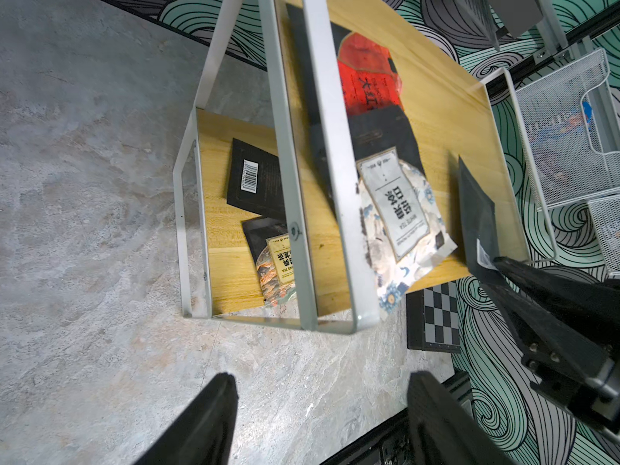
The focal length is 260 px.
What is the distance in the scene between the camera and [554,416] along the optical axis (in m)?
0.60

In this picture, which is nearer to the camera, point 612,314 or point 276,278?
point 612,314

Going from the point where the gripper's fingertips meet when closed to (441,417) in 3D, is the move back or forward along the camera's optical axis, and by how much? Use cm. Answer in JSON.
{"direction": "back", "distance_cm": 2.6}

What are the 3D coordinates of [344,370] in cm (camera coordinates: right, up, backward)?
(6.9, -25.3, -50.2)

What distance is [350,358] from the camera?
51.5 centimetres

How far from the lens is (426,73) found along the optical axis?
0.21m

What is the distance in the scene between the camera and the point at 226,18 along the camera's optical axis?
0.638 feet

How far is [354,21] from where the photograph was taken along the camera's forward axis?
16.3 centimetres

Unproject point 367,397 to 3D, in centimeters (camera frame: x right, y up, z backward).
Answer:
(11.9, -31.5, -52.0)

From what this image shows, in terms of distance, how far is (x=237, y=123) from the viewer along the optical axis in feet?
0.99

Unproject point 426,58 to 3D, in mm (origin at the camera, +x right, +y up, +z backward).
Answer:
(99, 137, -217)

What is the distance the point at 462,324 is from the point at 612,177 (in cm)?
48.3

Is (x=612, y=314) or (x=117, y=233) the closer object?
(x=612, y=314)

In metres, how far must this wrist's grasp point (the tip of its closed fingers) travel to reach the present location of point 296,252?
0.05

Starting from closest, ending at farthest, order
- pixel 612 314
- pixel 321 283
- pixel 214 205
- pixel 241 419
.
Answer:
pixel 321 283 < pixel 612 314 < pixel 214 205 < pixel 241 419

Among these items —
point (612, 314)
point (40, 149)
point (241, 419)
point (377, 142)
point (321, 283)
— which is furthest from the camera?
point (241, 419)

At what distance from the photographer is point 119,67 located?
39.7 cm

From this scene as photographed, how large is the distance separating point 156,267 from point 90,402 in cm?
15.4

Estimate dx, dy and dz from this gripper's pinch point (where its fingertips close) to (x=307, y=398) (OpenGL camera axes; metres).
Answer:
(-0.009, -0.216, -0.352)

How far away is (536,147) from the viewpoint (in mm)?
575

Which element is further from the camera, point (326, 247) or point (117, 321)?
point (117, 321)

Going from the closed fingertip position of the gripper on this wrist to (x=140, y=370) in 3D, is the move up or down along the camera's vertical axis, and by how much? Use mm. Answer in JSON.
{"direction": "down", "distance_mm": 110}

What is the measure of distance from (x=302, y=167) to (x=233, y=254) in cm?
17.6

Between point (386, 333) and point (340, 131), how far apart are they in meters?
0.57

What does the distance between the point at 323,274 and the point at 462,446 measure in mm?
66

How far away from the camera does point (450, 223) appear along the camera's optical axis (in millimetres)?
185

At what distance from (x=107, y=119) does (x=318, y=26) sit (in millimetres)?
397
